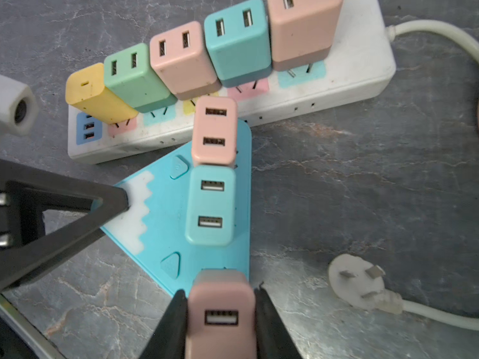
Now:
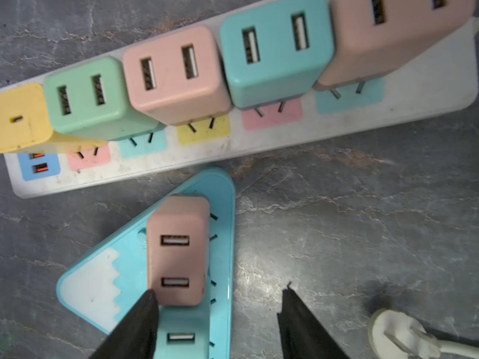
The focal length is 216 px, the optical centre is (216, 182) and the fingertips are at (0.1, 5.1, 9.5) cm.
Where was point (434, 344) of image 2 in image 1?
[396, 299]
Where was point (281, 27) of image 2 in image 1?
[237, 16]
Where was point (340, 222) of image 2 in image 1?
[307, 183]
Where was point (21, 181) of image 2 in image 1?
[74, 145]
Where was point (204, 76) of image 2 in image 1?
[193, 46]
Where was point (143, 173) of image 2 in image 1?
[156, 137]
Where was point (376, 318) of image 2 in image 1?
[333, 260]
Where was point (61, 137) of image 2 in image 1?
[107, 94]
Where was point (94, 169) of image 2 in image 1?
[124, 135]
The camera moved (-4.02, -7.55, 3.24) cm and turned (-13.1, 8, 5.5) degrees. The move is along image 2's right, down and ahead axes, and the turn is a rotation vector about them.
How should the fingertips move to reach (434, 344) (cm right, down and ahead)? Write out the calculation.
In image 1: (396, 299)
Lens distortion: small
Corrected for the turn = (396, 299) rotated by (13.1, -8, -5.5) degrees = (345, 221)
Shift in y = 221 − 344 = -123 px
Pixels from centre = 221 − 182 = 39 px
Depth = (focal length × move down − pixels from centre × move ahead) / shift = (216 × (-7.55) − 39 × 3.24) / (-123) = (-1630.8 − 126.36) / (-123) = -1757.16 / (-123) = 14.3 cm
Right of the camera ≈ 14.5 cm
Down from the camera ≈ 10.0 cm
Offset = (right, down, depth) − fingertips = (14.5, 10.0, 14.3) − (0.1, 5.1, 9.5) = (14.4, 4.9, 4.8) cm
If I closed now, would that point be between the fingertips? no
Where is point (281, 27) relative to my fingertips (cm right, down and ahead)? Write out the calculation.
In image 1: (237, 16)
Lens distortion: small, but non-square pixels can throw off triangulation
Estimated depth ≈ 8.2 cm
Right of the camera ≈ 2.5 cm
Down from the camera ≈ -5.5 cm
Offset = (right, down, depth) − fingertips = (2.5, -5.5, 8.2) − (0.1, 5.1, 9.5) = (2.4, -10.6, -1.3) cm
If I closed now, would that point be between the fingertips? no
